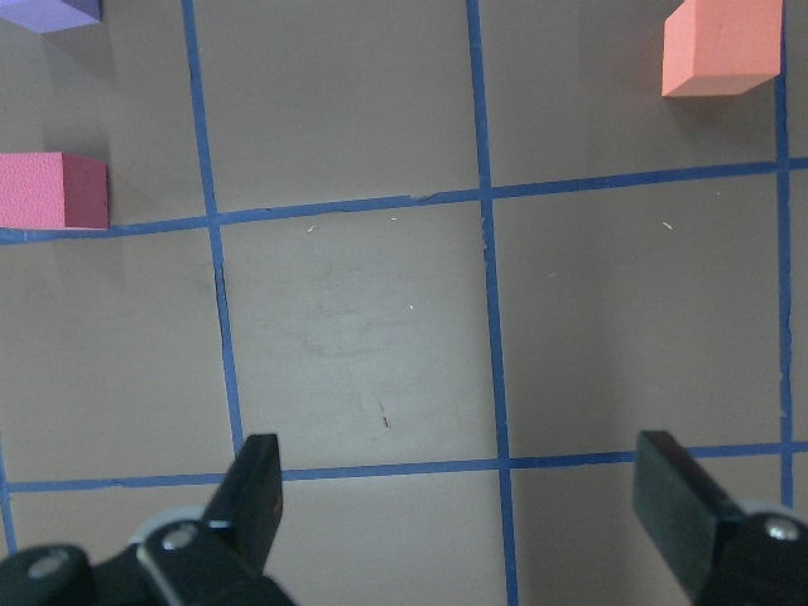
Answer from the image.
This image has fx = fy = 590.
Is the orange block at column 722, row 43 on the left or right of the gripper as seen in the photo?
My answer: right.
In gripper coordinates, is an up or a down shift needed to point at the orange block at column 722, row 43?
The gripper should go up.
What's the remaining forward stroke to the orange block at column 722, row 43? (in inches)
About 11.7 in, forward only.
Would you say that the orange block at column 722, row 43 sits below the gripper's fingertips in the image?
No.
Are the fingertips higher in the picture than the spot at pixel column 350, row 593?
Yes.
